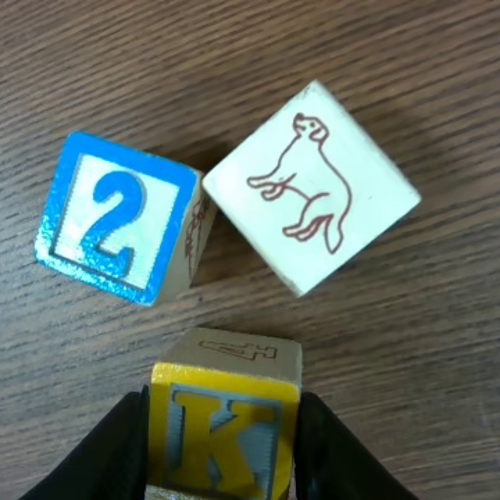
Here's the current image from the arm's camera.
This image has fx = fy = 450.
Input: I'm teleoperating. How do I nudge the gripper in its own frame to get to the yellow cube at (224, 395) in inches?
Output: Right 0.0 inches, up 0.4 inches, back 0.2 inches.
